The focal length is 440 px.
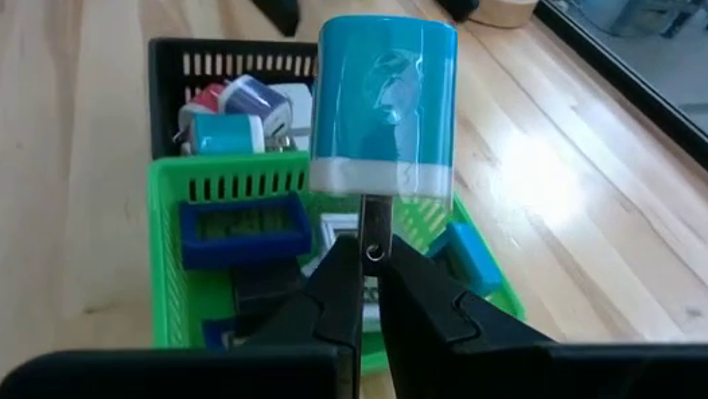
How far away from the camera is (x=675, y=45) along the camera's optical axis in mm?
3116

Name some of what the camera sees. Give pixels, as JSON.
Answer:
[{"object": "white band", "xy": [364, 177]}]

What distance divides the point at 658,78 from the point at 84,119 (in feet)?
10.536

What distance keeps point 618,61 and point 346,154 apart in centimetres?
54.4

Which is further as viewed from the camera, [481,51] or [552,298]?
[481,51]

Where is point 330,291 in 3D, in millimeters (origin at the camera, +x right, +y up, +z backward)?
(-4, -16, -75)

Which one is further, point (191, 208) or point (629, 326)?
point (629, 326)

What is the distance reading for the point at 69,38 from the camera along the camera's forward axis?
1.076ft

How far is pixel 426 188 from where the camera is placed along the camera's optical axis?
8.6 cm

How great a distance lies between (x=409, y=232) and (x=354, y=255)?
167 mm

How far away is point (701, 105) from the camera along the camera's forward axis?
101.57 inches

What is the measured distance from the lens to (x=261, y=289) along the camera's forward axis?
202 millimetres

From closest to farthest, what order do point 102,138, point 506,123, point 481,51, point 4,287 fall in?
point 4,287 → point 102,138 → point 506,123 → point 481,51

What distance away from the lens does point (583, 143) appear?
0.408m

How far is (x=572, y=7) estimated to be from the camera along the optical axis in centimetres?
318.6

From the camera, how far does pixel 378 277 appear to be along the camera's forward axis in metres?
0.094

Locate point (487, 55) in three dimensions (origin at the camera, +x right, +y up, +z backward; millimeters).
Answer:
(145, 156, -477)

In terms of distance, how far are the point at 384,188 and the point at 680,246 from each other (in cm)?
36.0
